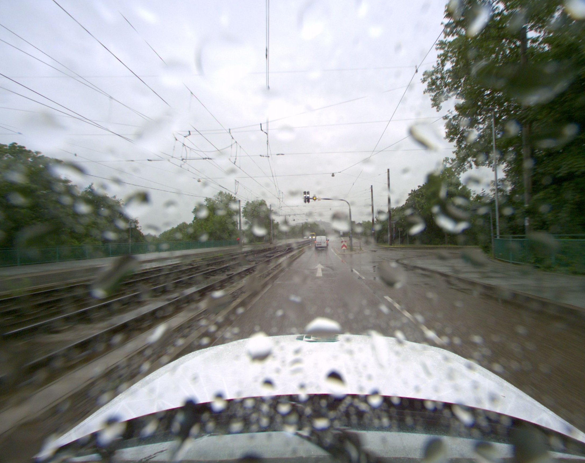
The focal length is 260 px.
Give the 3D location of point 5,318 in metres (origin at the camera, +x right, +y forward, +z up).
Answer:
(-5.79, 5.76, -1.75)

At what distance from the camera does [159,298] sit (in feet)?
23.3

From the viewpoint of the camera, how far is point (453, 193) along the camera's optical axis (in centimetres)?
3463

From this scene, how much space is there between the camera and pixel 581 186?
8565 millimetres

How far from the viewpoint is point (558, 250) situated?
338 inches

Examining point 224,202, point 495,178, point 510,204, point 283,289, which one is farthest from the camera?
point 224,202

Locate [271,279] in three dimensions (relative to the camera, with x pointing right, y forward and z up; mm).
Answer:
(-717, 9258, -1691)

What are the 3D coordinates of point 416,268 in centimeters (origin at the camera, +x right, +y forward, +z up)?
(607, 1206, -178)

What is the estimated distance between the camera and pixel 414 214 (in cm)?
4706

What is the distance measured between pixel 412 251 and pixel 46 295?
2633 cm

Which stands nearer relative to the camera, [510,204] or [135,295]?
[135,295]

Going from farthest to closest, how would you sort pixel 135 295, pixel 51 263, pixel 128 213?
pixel 128 213
pixel 51 263
pixel 135 295

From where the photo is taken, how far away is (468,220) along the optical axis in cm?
3480

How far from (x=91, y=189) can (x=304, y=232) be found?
48676 mm

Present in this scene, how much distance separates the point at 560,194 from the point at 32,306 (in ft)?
57.8

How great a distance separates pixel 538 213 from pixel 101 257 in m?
38.1

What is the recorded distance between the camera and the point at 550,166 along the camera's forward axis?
30.7ft

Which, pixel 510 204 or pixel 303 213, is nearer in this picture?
pixel 510 204

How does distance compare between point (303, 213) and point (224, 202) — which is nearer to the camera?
point (303, 213)

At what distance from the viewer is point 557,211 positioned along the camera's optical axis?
9370mm

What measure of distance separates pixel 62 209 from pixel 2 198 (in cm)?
377

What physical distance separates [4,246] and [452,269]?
3098cm

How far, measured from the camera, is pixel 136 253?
102 feet
